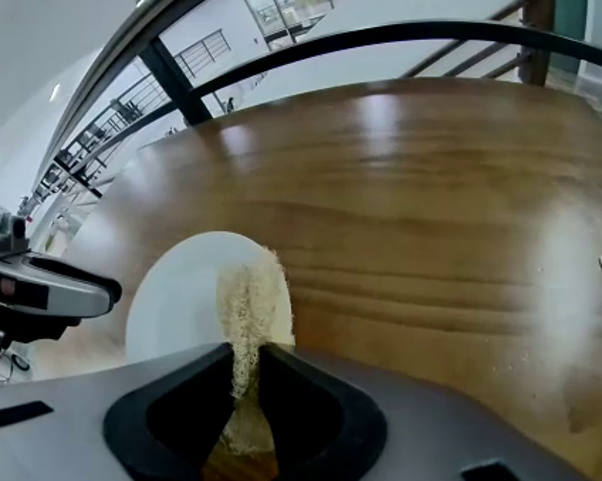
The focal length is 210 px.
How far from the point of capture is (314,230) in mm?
185

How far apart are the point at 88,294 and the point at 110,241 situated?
0.24m

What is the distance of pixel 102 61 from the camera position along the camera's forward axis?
0.27 m

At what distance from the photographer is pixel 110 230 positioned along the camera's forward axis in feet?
0.99

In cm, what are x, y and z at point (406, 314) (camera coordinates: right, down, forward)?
(7.0, 4.7, 13.6)

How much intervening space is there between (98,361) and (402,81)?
53.9 cm

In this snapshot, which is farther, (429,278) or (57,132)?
(57,132)

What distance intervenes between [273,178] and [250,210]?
4.7 centimetres

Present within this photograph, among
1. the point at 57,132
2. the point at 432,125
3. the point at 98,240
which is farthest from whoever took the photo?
the point at 57,132

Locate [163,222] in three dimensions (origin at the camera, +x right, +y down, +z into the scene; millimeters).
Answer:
(-188, -26, 255)

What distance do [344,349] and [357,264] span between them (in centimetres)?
6.0

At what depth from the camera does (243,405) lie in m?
0.10

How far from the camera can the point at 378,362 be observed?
12.6 centimetres

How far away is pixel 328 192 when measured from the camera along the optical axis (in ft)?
0.66

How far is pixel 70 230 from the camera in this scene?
0.99 m

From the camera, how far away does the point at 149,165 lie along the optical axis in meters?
0.37

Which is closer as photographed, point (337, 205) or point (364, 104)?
point (337, 205)

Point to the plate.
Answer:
(176, 290)
